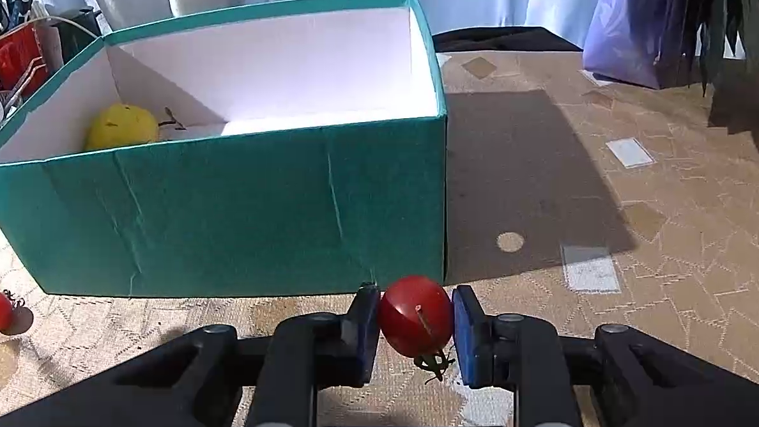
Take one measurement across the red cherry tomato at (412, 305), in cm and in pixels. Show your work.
True size: about 2.4 cm
Edge pixels: (403, 278), (429, 356)
Size in pixels = sqrt((429 - 403)^2 + (356 - 278)^2) = 82 px
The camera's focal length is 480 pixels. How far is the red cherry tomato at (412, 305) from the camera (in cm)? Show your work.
Depth = focal length * true size / size in pixels = 480 * 2.4 / 82 = 14.0 cm
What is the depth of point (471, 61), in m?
0.503
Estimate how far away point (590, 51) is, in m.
0.448
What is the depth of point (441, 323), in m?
0.129
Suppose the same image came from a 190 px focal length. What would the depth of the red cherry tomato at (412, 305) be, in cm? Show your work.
Depth = focal length * true size / size in pixels = 190 * 2.4 / 82 = 5.6 cm
